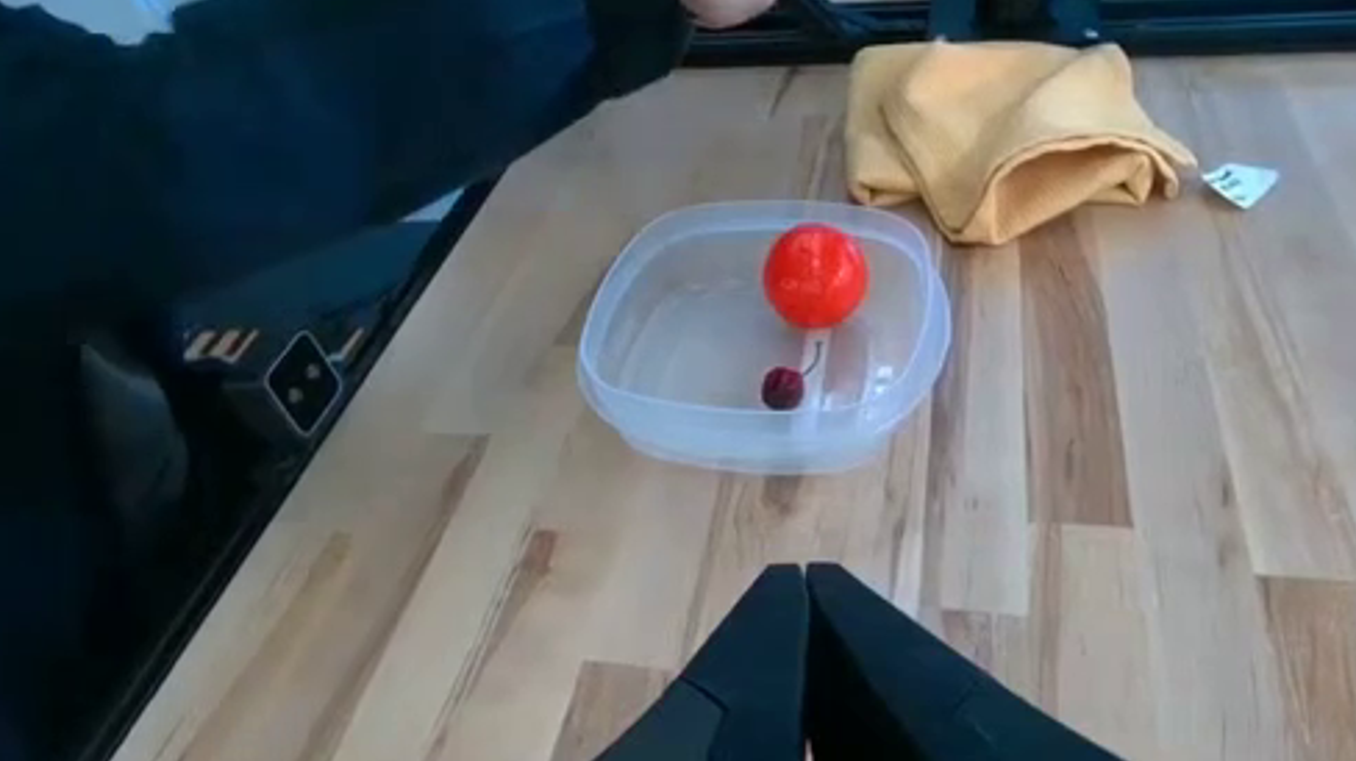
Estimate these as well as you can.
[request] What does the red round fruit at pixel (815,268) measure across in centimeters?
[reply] About 5.1 cm
